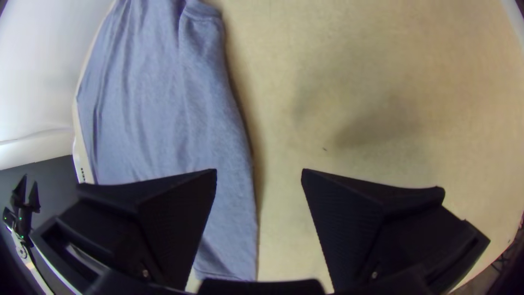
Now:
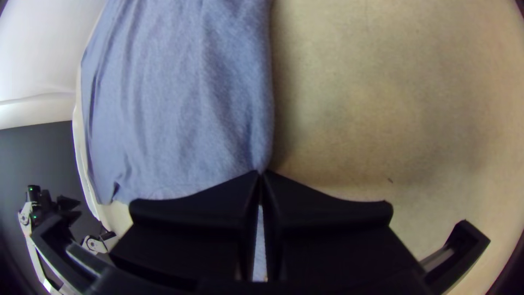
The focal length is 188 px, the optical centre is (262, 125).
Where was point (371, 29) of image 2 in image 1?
[293, 45]
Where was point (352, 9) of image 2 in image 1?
[278, 33]
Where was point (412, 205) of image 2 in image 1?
[353, 169]
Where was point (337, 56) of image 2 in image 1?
[270, 70]
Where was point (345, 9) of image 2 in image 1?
[273, 34]
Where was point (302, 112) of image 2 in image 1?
[253, 113]
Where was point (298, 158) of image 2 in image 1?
[256, 145]
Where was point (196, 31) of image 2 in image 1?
[177, 66]
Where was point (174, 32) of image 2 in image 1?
[161, 67]
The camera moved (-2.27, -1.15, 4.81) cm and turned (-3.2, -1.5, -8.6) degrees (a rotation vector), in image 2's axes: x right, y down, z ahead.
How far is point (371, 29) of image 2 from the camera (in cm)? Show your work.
Match in image 1: (293, 45)
Lens distortion: too large to triangulate
Depth by eye ≈ 7.8 cm
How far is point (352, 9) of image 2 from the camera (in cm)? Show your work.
Match in image 1: (278, 33)
Lens distortion: too large to triangulate
Depth by eye ≈ 8.0 cm
